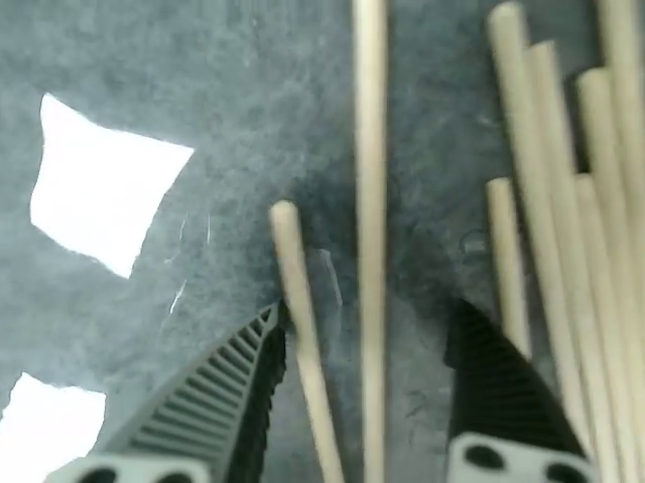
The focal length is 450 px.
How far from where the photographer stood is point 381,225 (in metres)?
0.107

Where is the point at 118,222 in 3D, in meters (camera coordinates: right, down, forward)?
(-0.047, -0.005, 0.106)

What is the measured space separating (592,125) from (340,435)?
10.5 cm

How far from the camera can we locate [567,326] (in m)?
0.119

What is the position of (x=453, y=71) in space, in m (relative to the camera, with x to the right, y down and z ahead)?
(0.028, -0.036, 0.095)

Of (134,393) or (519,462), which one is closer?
(519,462)

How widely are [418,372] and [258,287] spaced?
0.051 metres

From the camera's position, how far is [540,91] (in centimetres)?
9.5

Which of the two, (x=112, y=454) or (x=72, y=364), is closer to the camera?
(x=112, y=454)

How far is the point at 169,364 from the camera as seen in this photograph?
12.3cm

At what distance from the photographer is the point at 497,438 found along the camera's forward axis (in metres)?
0.076

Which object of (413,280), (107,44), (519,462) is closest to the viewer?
(519,462)

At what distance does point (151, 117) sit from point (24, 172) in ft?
0.105

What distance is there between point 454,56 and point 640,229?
61 millimetres

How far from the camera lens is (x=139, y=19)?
90 mm

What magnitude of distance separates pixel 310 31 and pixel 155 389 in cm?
10.0

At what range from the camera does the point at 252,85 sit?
0.312 feet

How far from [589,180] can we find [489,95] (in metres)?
0.031

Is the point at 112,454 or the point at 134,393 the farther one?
the point at 134,393

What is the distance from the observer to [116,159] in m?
0.101

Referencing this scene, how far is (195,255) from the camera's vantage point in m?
0.110

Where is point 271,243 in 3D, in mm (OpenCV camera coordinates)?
(-12, 0, 110)

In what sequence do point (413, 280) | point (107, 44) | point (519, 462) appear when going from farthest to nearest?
point (413, 280)
point (107, 44)
point (519, 462)
